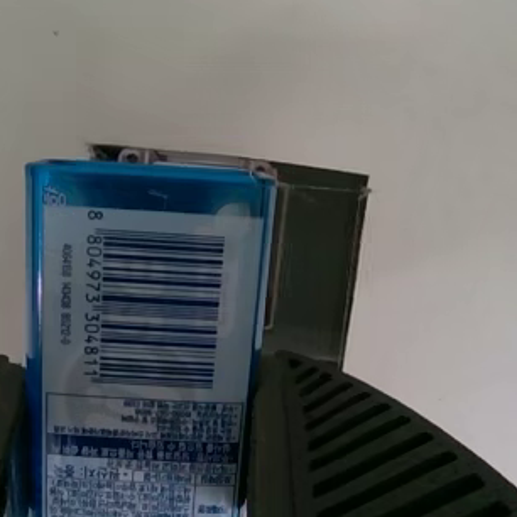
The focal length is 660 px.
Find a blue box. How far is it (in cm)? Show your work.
Location: (149, 386)
Edges: (27, 376), (248, 385)
Apparent size = sqrt((248 - 27)^2 + (385 - 376)^2) = 221 px
Real size: about 3.8 cm
Distance = focal length * real size / apparent size = 660 * 3.8 / 221 = 11.3 cm
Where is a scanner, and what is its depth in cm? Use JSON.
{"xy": [316, 266], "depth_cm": 16.7}
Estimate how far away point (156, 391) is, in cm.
11.3
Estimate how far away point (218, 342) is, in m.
0.11
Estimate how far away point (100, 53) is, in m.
0.15
